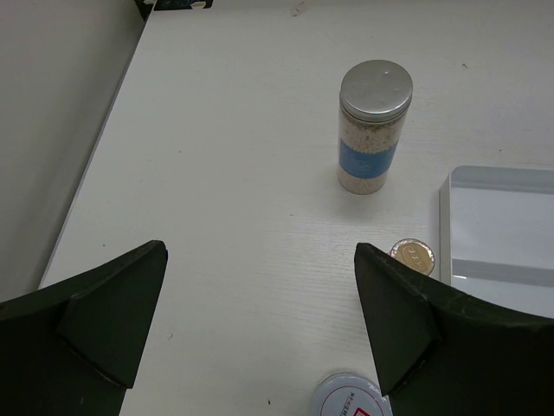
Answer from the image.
Question: Determine whether the point at (329,366) is positioned farther from the camera than the point at (90,94).
Answer: Nope.

Question: what depth is the point at (379,255) at
Report lengths in centimeters. Number only.
Answer: 12.3

Question: How far back from the lens is the point at (482,132)? Report lengths in centimeters. Number only.
Answer: 40.6

